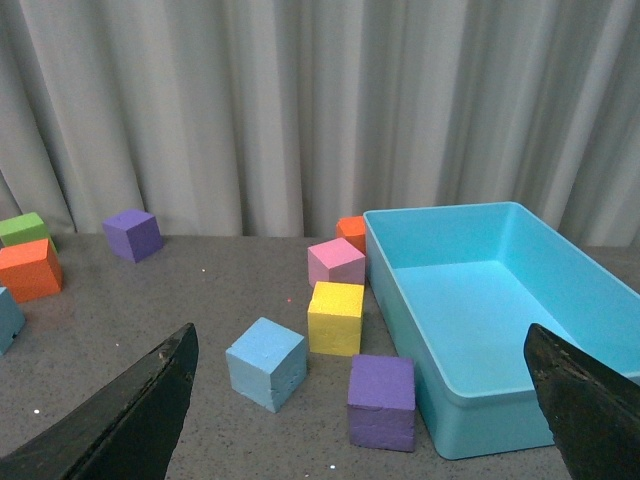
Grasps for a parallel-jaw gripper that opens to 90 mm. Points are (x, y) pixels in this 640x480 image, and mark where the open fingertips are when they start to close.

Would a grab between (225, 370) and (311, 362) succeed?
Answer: Yes

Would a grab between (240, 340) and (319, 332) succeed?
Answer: No

